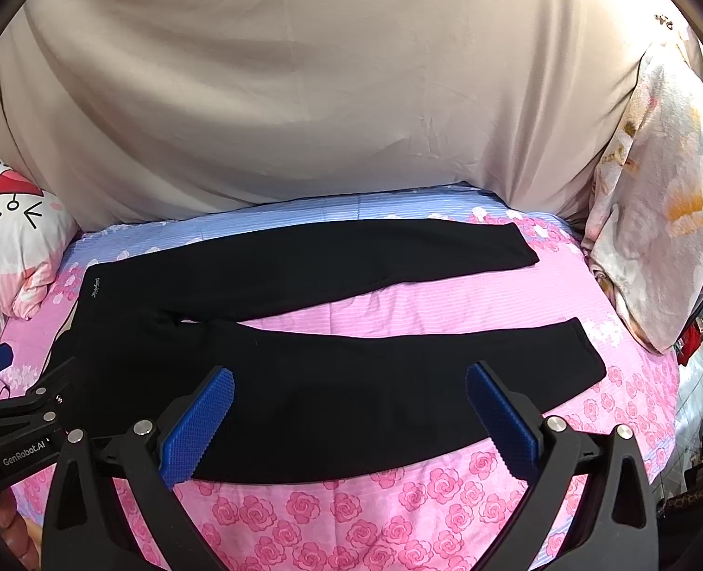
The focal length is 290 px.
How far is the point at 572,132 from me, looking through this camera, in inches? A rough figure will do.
Approximately 15 inches.
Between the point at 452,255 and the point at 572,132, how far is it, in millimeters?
Roughly 379 millimeters.
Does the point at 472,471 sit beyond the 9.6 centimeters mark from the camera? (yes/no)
Yes.
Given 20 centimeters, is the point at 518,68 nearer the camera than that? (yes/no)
No.
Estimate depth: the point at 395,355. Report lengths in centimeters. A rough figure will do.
Depth: 30 centimeters.
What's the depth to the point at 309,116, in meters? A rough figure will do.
Roughly 0.36 meters.
